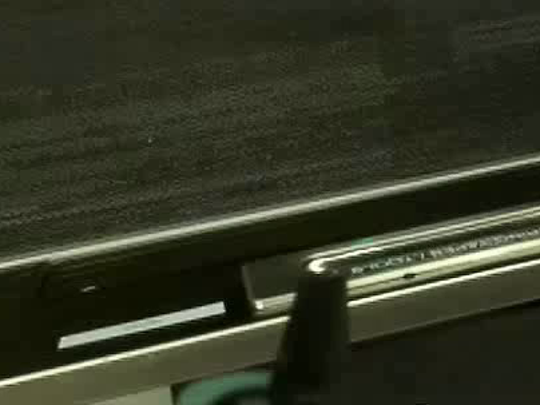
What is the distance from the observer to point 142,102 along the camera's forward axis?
4.744 feet

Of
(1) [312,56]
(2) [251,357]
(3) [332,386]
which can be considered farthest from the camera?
(1) [312,56]

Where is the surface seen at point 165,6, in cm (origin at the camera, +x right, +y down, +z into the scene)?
(-13.7, -26.8, 141.6)

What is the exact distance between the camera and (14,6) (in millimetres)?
1405

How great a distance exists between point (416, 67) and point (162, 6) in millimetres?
367

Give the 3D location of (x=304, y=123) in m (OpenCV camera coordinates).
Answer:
(0.053, -0.115, 1.466)

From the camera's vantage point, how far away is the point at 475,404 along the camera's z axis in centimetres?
46.7

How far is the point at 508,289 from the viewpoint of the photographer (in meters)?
0.447

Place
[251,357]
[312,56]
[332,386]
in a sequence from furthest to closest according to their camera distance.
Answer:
[312,56], [251,357], [332,386]

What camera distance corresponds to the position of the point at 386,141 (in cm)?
147.9

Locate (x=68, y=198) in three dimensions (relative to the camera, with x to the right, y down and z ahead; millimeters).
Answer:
(-279, -3, 1472)

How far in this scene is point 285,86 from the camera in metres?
1.452

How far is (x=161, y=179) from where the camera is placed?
1.474 metres

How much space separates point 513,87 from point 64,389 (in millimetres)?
1168

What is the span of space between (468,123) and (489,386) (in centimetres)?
105.5

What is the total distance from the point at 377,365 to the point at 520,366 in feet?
0.233

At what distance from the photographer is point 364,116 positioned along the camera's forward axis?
146.9cm

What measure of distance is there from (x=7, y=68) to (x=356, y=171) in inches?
19.63

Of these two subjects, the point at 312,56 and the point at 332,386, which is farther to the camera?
the point at 312,56

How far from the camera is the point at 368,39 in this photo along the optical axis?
4.728 feet

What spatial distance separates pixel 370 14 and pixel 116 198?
45.2cm

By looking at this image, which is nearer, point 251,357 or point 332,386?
point 332,386
